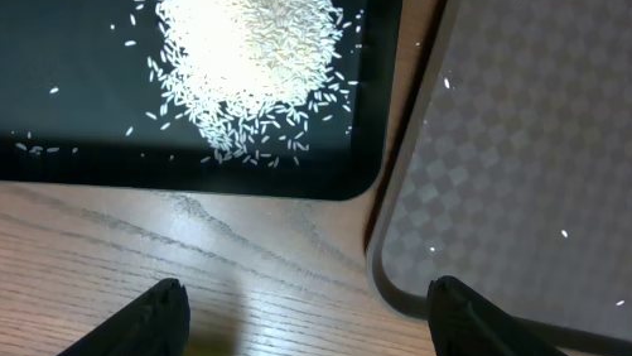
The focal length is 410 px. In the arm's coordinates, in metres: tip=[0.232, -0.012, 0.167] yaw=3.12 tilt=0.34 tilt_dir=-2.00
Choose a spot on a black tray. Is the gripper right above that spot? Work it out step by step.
Black tray: at (14, 38)
Going straight down, the gripper lands at: (265, 167)
Error right in the image ~ -0.146 m
Error up in the image ~ 0.079 m
Image right, in the arm's axes = (cos(yaw), sin(yaw)) = (cos(3.12), sin(3.12)) = (-1.000, 0.022)
Image up, in the arm's axes = (-sin(yaw), cos(yaw)) = (-0.022, -1.000)
Move = error right * image right + error up * image up = -0.146 * (-1.000, 0.022) + 0.079 * (-0.022, -1.000) = (0.144, -0.082) m
Goal = tip + move = (0.232, -0.012) + (0.144, -0.082) = (0.376, -0.094) m
Length of the move = sqrt(0.144**2 + (-0.082)**2) = 0.166 m
Lined up (within 0.02 m)? 0.166 >= 0.02, so no
